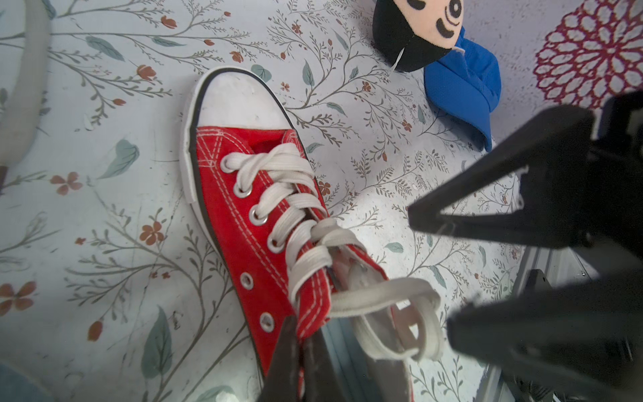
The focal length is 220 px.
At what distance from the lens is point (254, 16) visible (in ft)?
0.748

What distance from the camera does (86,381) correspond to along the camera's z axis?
10.2cm

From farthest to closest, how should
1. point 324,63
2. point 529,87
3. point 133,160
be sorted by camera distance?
point 529,87, point 324,63, point 133,160

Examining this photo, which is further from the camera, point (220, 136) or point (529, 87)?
point (529, 87)

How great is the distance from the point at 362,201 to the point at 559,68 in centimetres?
50.3

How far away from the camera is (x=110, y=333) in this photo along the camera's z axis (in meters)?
0.110

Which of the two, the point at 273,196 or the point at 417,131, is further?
the point at 417,131

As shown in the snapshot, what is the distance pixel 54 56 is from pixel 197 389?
19.9 cm

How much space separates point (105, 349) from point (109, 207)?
0.067m

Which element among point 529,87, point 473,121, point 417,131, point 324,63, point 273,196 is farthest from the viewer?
point 529,87

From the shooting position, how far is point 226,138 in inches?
5.00

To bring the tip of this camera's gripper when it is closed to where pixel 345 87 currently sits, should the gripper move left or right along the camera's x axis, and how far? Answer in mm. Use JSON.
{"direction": "right", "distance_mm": 46}

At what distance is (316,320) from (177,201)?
113 millimetres

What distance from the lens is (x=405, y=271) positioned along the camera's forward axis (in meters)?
0.220

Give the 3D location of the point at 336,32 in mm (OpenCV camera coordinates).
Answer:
(40, -202, 291)

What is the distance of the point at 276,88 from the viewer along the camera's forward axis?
0.212 m

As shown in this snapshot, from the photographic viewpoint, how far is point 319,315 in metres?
0.075

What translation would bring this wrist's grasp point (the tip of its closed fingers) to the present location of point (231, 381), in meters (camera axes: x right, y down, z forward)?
(-0.042, 0.045, 0.031)

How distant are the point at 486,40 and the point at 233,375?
0.662 m

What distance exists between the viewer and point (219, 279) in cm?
13.9

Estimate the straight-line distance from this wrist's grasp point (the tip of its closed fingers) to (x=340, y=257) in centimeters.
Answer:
3.0

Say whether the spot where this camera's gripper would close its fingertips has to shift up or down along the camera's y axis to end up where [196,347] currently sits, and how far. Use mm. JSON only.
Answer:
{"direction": "down", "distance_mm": 26}

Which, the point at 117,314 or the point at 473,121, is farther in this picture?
the point at 473,121

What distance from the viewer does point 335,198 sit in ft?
0.671

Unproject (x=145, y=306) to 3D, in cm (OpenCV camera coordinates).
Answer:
(-8.5, 5.3, 12.0)

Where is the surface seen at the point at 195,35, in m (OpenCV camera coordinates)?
(-0.091, -0.127, 0.186)

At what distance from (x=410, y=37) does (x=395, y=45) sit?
21 millimetres
